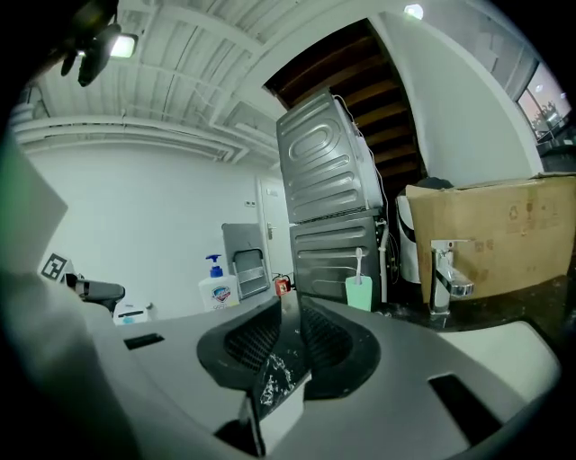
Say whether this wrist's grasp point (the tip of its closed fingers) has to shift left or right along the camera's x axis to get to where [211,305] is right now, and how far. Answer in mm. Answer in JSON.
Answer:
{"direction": "left", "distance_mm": 179}

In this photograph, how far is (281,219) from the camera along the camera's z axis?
114.38 inches

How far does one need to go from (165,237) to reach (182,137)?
4.291ft

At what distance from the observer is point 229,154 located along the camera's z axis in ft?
6.32

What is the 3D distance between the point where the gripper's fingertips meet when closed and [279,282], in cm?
111.2

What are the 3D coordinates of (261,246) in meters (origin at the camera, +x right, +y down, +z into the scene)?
(-0.487, 0.260, 2.189)

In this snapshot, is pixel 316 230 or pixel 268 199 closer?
pixel 316 230

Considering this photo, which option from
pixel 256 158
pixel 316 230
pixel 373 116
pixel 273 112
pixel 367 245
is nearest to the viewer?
pixel 367 245

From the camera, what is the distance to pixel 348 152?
59.0 cm

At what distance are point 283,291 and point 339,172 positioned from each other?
3.290 ft

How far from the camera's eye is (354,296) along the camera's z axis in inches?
11.58

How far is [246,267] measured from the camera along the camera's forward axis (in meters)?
1.90

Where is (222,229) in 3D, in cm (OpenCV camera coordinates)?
(-94.1, -1.8, 175.4)

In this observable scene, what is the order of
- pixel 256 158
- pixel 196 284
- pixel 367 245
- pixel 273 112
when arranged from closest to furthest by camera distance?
pixel 367 245 → pixel 273 112 → pixel 196 284 → pixel 256 158

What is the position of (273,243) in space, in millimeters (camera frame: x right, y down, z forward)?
(-353, 240, 2636)

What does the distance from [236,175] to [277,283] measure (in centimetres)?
201.6

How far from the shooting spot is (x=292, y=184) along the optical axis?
0.83 metres

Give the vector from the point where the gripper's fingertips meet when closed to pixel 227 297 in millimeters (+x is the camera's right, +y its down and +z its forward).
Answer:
(-144, 106, 179)

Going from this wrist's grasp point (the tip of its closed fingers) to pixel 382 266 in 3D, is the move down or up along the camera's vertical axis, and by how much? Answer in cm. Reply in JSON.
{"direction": "down", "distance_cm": 10.7}

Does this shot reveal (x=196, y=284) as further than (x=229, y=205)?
No

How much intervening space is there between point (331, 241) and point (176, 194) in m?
2.01

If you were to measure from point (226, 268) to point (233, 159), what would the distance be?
5.901 feet

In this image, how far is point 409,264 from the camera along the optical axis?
0.88m

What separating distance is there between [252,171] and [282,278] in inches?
87.39

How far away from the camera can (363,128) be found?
52.35 inches

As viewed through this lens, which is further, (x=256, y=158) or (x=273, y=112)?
(x=256, y=158)

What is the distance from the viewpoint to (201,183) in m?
1.76
